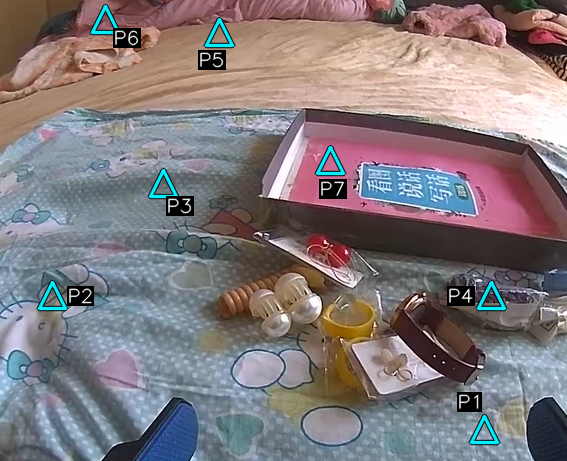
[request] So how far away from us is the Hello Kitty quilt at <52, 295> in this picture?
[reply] 28.9cm.
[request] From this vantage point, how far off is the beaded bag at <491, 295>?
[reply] 25.7cm.
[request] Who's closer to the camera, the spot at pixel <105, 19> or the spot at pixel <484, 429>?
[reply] The spot at pixel <484, 429>.
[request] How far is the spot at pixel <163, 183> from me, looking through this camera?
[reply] 41.3cm.
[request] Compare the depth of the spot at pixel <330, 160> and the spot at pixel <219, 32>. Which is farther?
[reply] The spot at pixel <219, 32>.
